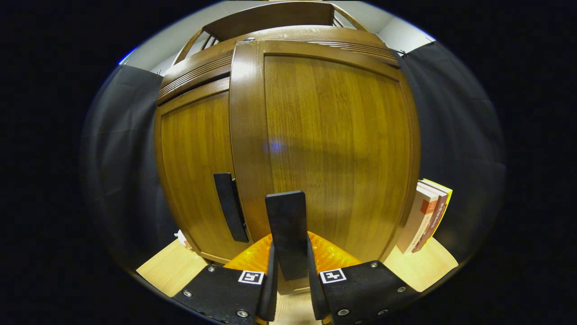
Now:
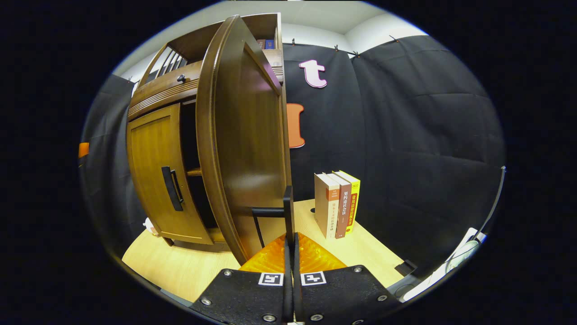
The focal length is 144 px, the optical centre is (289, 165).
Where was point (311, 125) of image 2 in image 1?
hidden
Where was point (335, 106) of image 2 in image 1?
hidden
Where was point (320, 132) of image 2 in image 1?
hidden
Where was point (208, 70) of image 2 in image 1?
moved
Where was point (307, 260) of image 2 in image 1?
on the gripper
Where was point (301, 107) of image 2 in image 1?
hidden
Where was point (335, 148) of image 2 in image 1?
hidden
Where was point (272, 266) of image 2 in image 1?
on the gripper
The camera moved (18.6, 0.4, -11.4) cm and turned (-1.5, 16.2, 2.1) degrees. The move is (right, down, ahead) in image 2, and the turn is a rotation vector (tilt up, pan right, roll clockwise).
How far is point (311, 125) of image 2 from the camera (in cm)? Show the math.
In image 1: hidden, so can't triangulate
Depth by eye: about 89.1 cm
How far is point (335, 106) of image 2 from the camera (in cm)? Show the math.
In image 1: hidden, so can't triangulate
Depth by eye: about 89.6 cm
